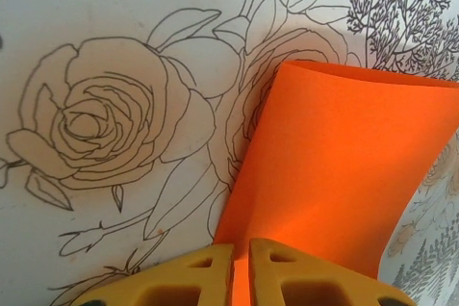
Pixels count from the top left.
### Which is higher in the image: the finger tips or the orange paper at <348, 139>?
In the image, the orange paper at <348, 139> appears higher than the finger tips.

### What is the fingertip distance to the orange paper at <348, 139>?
The orange paper at <348, 139> lies roughly 1.6 inches from the fingertips.

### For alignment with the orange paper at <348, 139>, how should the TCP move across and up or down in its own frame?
The sideways and vertical offset from the gripper's axis to the orange paper at <348, 139> is 1.0 inches right and 1.1 inches up.

